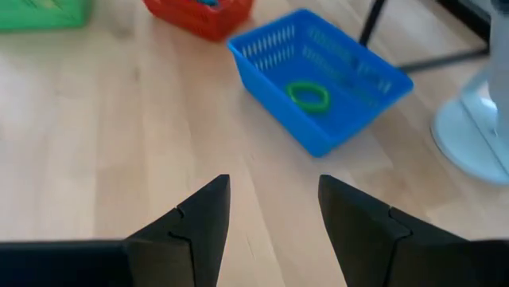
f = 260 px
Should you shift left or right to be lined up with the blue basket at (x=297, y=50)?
right
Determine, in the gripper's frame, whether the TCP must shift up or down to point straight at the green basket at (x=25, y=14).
up
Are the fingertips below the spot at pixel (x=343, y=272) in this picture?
no
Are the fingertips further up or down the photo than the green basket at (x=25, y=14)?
down
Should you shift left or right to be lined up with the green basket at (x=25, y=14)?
left
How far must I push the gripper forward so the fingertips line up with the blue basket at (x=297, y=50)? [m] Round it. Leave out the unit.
0.25
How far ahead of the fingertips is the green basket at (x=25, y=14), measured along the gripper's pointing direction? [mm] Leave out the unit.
280
